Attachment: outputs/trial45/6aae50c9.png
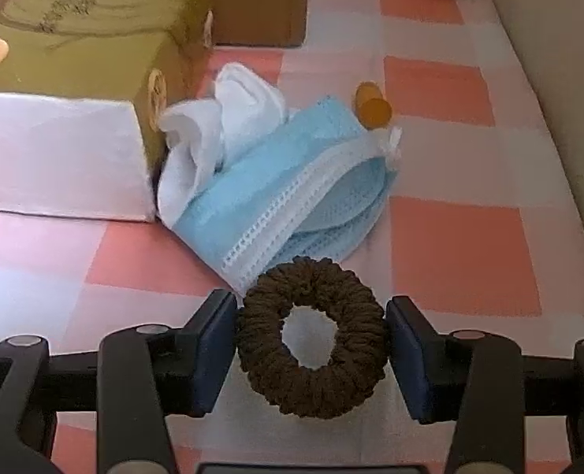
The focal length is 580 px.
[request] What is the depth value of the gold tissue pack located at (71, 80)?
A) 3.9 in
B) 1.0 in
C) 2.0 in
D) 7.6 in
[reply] D)
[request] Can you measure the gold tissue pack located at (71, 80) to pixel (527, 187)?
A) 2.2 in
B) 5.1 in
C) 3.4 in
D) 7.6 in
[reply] D)
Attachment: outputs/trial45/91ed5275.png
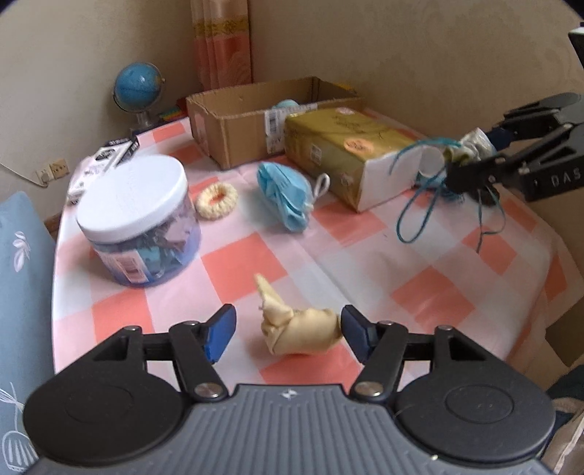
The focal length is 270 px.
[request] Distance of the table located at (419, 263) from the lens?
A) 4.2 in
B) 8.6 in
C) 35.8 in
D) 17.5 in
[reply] B)
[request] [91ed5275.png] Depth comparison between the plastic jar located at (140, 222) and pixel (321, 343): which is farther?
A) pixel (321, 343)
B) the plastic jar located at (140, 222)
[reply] B)
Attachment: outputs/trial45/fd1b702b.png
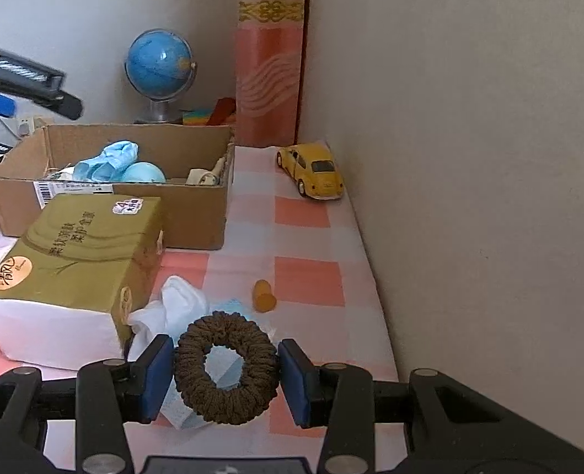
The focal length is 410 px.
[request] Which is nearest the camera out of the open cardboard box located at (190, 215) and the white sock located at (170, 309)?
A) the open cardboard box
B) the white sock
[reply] B)
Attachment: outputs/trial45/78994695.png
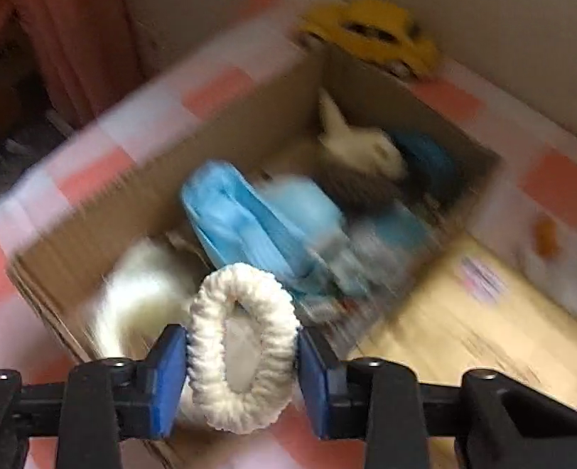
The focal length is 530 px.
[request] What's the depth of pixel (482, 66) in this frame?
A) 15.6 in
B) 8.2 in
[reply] A)
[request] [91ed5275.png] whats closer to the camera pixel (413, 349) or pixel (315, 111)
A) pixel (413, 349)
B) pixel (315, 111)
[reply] A)
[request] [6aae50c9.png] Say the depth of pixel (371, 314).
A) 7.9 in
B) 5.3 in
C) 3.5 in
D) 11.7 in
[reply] B)
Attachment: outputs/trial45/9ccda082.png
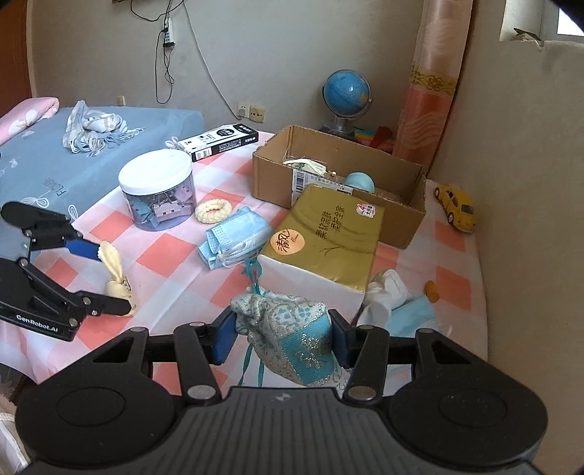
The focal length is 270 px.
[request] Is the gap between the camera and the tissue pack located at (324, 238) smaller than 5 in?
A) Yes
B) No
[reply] B)
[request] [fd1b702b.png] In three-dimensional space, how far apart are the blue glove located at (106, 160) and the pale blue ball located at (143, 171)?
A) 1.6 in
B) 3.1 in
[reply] A)
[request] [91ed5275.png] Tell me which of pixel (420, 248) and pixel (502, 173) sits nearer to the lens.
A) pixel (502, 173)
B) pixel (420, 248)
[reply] A)
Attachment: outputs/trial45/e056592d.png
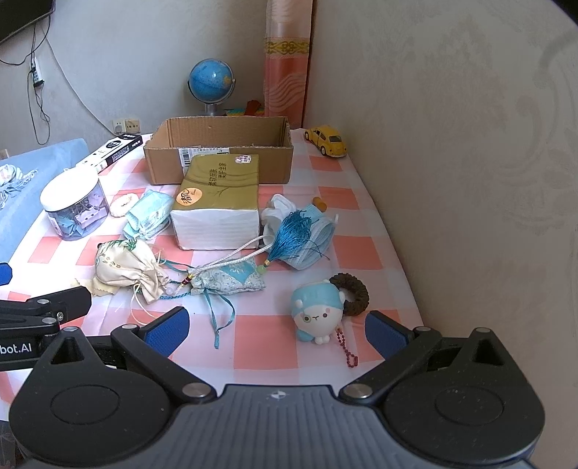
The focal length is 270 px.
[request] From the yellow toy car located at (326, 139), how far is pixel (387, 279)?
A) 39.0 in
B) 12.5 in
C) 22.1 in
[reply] B)
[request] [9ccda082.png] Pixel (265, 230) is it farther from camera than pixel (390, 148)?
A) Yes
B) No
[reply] B)
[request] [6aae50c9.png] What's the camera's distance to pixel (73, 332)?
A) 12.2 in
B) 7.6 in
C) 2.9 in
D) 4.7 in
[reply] B)
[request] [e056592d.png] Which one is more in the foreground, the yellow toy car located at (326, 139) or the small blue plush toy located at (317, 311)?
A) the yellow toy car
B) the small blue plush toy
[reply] B)
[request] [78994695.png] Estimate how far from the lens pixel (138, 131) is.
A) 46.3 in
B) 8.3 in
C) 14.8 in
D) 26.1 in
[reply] C)
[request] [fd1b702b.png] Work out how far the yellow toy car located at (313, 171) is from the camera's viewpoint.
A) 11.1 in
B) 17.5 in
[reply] B)
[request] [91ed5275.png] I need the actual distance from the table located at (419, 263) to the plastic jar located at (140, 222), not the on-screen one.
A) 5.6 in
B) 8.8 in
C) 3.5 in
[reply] B)
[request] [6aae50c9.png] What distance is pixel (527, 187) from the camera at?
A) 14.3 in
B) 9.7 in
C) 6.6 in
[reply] B)
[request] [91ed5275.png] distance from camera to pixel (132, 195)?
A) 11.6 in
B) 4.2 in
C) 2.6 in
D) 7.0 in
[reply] D)
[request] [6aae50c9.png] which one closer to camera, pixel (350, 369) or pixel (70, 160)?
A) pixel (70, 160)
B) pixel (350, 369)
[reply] B)
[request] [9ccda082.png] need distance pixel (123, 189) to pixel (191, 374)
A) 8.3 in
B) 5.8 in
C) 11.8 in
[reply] C)
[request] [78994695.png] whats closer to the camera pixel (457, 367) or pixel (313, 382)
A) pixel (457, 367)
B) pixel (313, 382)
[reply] B)
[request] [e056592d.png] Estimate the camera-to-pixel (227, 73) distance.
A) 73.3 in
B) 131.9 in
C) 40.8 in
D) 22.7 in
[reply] C)
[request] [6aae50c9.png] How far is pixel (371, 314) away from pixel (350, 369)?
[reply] 0.6 in
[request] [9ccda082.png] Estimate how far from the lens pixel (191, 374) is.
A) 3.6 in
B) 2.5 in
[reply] B)
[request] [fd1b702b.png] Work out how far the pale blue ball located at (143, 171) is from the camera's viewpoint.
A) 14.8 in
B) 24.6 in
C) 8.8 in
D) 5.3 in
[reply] A)
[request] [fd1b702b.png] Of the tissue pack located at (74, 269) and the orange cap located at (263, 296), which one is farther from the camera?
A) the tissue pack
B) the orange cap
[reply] B)
